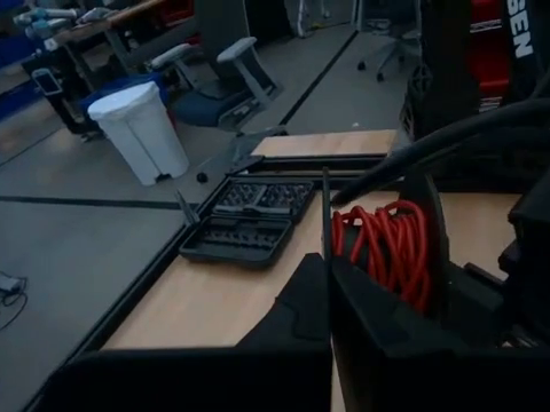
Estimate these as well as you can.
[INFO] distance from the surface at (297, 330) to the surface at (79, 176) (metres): 3.56
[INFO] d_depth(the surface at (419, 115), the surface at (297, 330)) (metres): 0.36
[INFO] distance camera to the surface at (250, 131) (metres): 2.64
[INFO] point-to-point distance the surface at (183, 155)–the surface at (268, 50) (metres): 2.54
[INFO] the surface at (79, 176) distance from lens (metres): 3.21
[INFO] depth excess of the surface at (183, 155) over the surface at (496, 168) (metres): 2.18
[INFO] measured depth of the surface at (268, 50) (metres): 4.59
